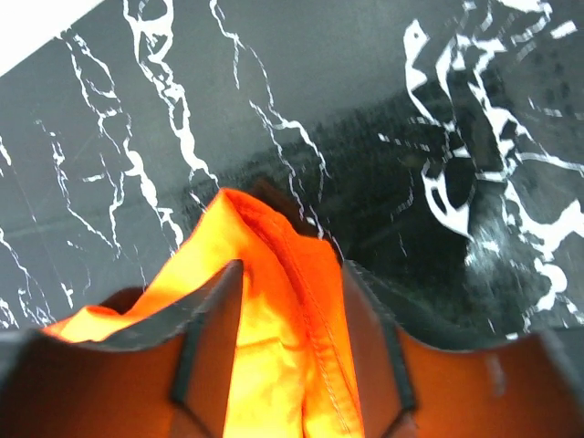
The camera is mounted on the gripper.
Are my fingertips within 7 cm of the orange cloth @ (x=293, y=378)? Return a boolean.
True
